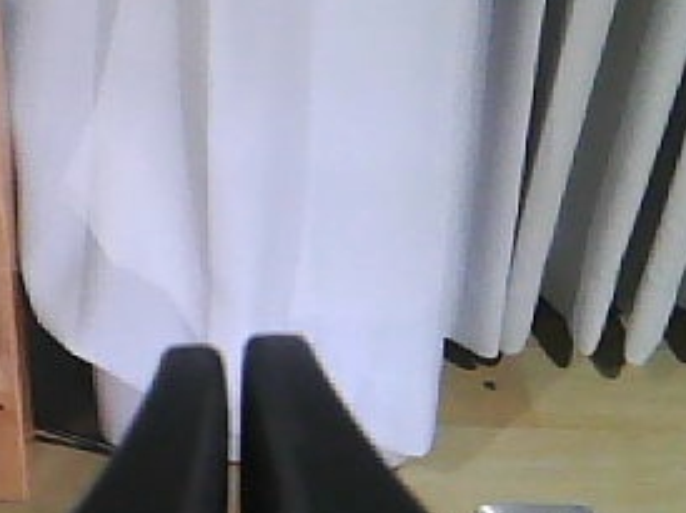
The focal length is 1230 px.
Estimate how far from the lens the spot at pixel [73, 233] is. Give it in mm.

It's about 1129 millimeters away.

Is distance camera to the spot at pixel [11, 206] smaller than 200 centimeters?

Yes

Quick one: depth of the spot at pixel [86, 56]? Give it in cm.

Around 107.2 centimeters.

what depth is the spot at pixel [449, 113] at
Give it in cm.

The camera is 112.1 centimeters from the spot at pixel [449, 113].

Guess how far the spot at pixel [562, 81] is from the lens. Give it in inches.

Roughly 49.4 inches from the viewpoint.

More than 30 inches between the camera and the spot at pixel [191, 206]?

Yes

